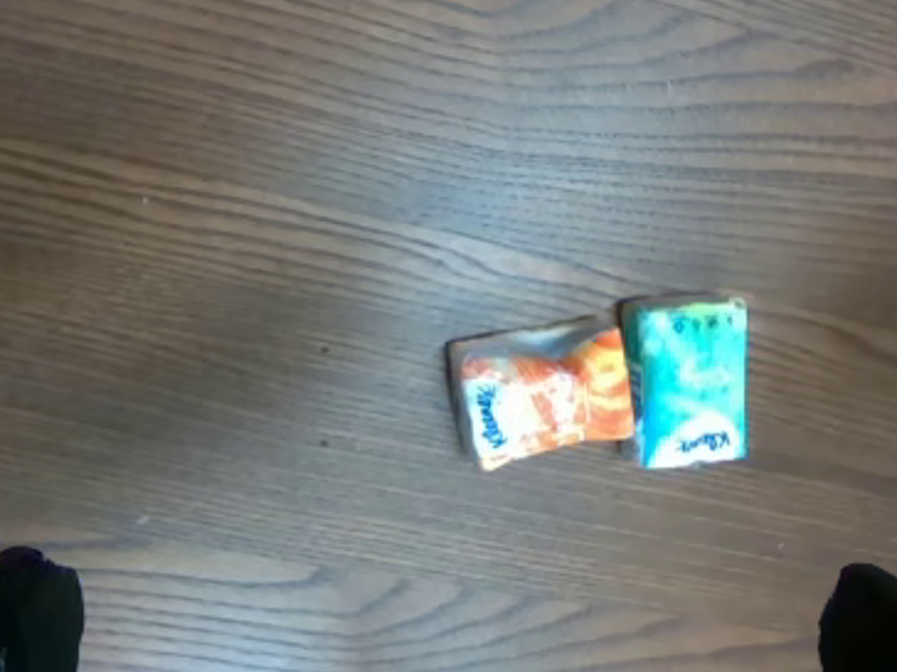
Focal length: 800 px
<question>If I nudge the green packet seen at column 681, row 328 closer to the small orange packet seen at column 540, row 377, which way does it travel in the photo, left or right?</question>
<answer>left</answer>
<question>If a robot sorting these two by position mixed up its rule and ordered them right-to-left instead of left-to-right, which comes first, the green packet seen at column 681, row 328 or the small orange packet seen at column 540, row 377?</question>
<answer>the green packet</answer>
